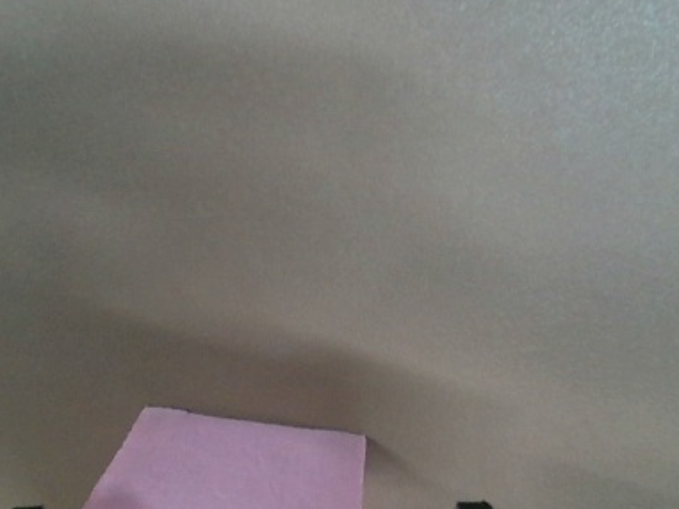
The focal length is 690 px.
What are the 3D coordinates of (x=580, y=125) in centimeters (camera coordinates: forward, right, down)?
(16.2, 5.5, -3.0)

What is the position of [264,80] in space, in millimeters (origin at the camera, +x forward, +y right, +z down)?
(162, -18, -41)

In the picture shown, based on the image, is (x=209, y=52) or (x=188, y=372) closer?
(x=209, y=52)

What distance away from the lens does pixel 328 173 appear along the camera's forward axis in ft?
0.55

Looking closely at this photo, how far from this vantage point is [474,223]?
0.557ft

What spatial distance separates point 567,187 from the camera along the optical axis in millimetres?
166

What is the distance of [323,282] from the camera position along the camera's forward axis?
0.18 meters

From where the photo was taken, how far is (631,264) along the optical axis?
17.1cm

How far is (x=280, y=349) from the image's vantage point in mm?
182

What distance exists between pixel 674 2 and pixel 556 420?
0.343ft

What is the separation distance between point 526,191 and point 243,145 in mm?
69

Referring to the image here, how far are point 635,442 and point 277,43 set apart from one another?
13.8 centimetres

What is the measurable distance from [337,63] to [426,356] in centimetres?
7.7

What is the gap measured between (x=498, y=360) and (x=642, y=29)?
8.5cm

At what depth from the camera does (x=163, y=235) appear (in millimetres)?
175

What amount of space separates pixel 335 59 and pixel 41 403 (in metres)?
0.12

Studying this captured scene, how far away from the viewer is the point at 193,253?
17.6cm

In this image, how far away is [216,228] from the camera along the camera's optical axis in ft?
0.57

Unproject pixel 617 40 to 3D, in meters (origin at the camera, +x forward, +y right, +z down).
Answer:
(0.156, 0.061, -0.048)

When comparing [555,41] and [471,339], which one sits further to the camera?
[471,339]
